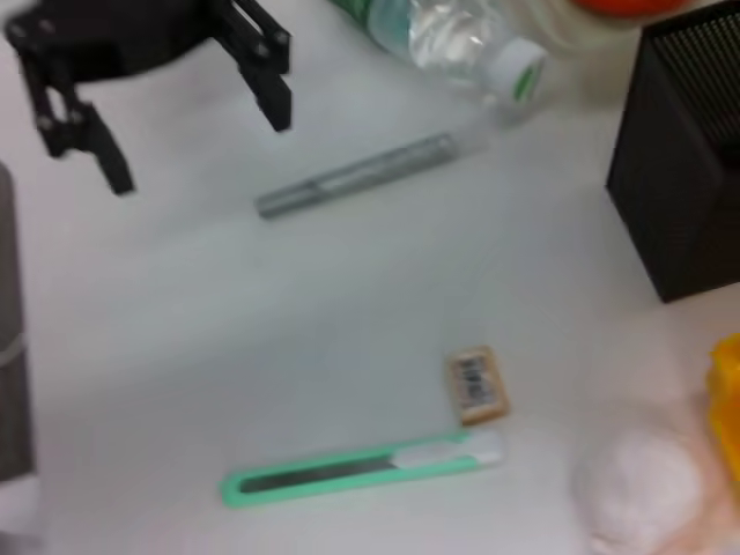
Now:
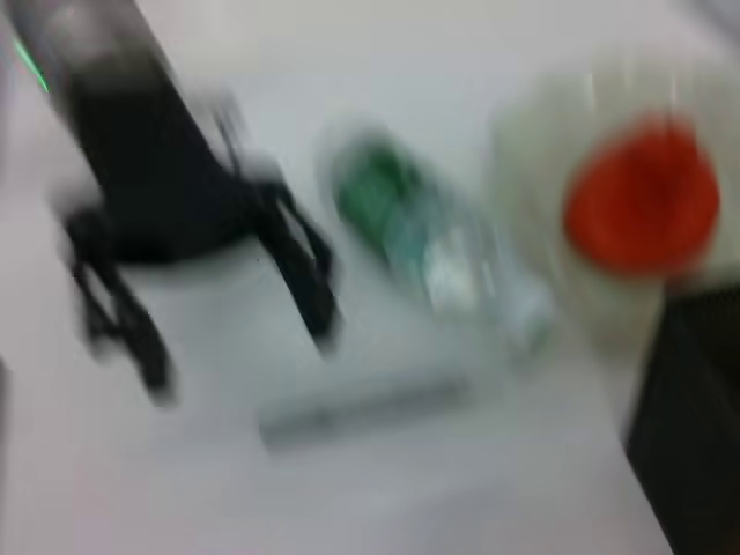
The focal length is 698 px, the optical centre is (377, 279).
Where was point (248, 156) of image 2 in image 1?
out of view
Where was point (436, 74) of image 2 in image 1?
out of view
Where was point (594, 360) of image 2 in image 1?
[583, 103]
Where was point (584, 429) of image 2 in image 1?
[570, 173]
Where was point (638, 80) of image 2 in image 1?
out of view
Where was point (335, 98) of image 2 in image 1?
out of view
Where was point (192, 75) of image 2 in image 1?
out of view
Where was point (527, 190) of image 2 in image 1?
out of view
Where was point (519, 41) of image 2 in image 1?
out of view
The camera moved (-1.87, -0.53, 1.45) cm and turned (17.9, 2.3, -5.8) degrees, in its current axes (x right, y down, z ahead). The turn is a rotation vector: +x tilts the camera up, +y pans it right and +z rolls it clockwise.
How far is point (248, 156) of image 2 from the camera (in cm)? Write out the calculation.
In image 1: out of view, so can't triangulate
Depth ≈ 50.8 cm
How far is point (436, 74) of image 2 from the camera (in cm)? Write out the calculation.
In image 1: out of view, so can't triangulate
Depth ≈ 56.0 cm
